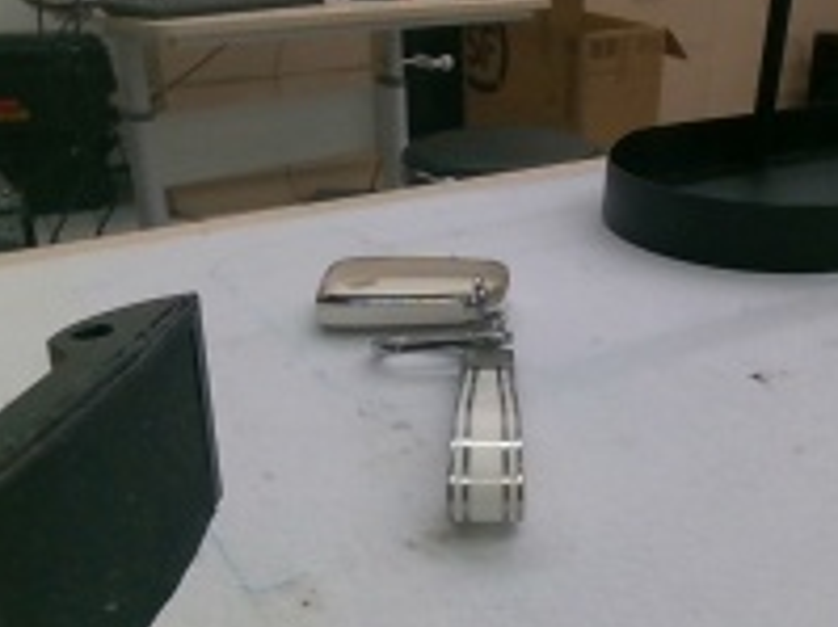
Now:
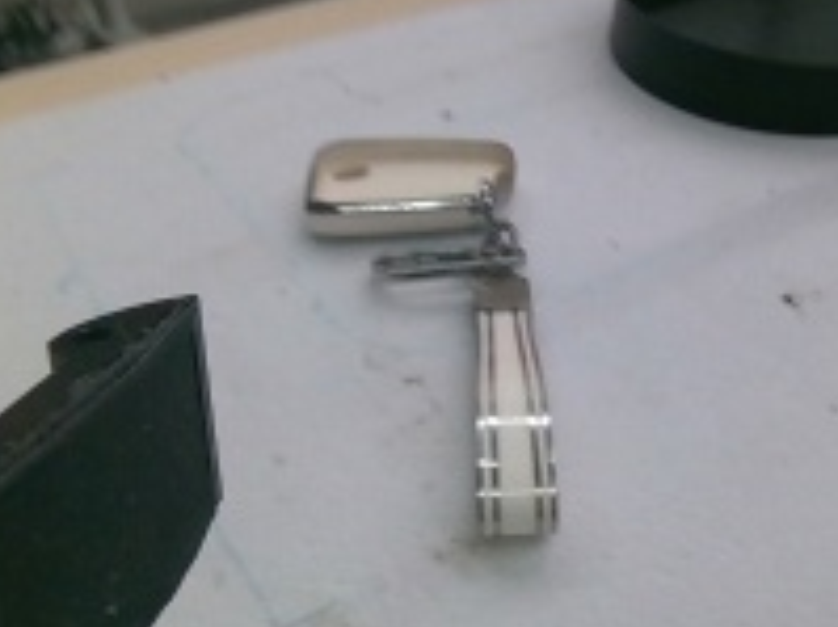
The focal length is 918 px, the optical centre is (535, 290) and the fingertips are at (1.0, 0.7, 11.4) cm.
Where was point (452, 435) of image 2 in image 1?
[432, 461]
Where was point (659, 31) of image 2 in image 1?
[646, 189]
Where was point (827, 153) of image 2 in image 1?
[797, 284]
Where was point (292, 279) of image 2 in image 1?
[300, 357]
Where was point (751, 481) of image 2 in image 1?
[716, 499]
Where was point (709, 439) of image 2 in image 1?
[676, 469]
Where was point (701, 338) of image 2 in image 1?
[673, 402]
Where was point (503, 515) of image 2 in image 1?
[471, 500]
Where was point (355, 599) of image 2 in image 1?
[326, 573]
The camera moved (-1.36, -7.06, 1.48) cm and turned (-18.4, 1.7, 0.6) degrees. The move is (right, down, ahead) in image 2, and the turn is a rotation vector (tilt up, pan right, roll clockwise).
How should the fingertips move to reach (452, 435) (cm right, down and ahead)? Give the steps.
Same point in image 1: (432, 461)
Lens distortion: small
Corrected for the turn = (432, 461) rotated by (18.4, -1.7, -0.6) degrees = (405, 165)
Disparity in y = 165 - 435 = -270 px
Pixels from centre = 165 - 290 = -125 px
Depth = (focal length · move down - pixels from centre · move ahead) / disparity = (918 · (-7.06) - (-125) · 1.48) / (-270) = (-6481.08 - (-185)) / (-270) = -6296.08 / (-270) = 23.3 cm
Right of the camera = (x - centre x) · depth / focal length = (452 - 535) · 23.3 / 918 = -2.1 cm
Down from the camera = (y - centre y) · depth / focal length = (435 - 290) · 23.3 / 918 = 3.7 cm
From the fingertips = (right, down, depth) - fingertips = (-2.1, 3.7, 23.3) - (1.0, 0.7, 11.4) = (-3.1, 3.0, 11.9) cm
Is that point where the fingertips would close? no
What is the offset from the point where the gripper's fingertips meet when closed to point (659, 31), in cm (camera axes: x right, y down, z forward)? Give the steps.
Same point in image 1: (646, 189)
Lens distortion: small
Corrected for the turn = (646, 189) rotated by (18.4, -1.7, -0.6) degrees = (625, -132)
Disparity in y = -132 - 31 = -163 px
Pixels from centre = -132 - 290 = -422 px
Depth = (focal length · move down - pixels from centre · move ahead) / disparity = (918 · (-7.06) - (-422) · 1.48) / (-163) = (-6481.08 - (-624.56)) / (-163) = -5856.52 / (-163) = 35.9 cm
Right of the camera = (x - centre x) · depth / focal length = (659 - 535) · 35.9 / 918 = 4.8 cm
Down from the camera = (y - centre y) · depth / focal length = (31 - 290) · 35.9 / 918 = -10.1 cm
From the fingertips = (right, down, depth) - fingertips = (4.8, -10.1, 35.9) - (1.0, 0.7, 11.4) = (3.8, -10.8, 24.5) cm
Is that point where the fingertips would close? no
